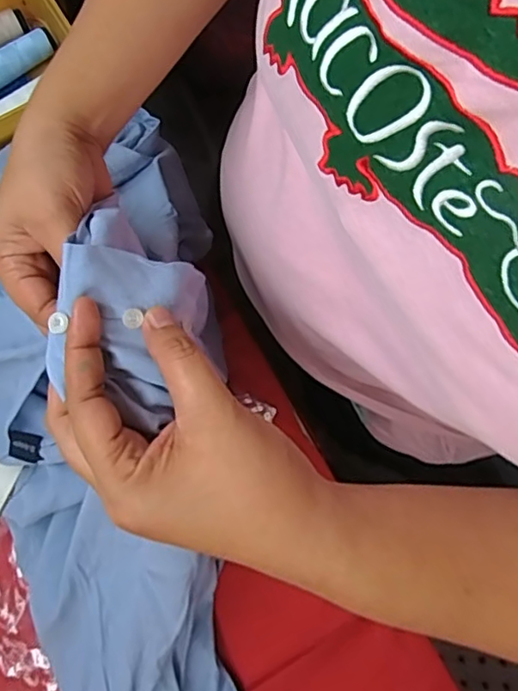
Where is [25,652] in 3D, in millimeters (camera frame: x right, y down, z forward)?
(-194, 236, 510)

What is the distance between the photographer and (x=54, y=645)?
492 mm

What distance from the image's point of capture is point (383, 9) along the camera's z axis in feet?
0.62

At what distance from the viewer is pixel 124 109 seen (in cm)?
34.2

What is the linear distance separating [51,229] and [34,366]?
183 millimetres

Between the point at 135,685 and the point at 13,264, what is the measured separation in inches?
13.06

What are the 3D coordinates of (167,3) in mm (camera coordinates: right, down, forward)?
(-54, -210, 305)

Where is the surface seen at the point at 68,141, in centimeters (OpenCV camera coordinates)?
(-11.4, -12.2, 30.9)

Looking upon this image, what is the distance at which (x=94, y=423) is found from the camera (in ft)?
0.86

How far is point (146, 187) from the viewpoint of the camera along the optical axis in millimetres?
527

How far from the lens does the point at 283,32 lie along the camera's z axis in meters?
0.23

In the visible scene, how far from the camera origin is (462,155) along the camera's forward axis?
21.3cm

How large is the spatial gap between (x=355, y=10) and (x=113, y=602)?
1.446 feet

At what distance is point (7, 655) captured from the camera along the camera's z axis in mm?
507

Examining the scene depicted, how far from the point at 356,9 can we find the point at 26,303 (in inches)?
8.83

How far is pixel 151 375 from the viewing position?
29.3 cm

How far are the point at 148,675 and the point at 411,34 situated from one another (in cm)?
45.8

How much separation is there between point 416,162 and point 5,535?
18.05 inches
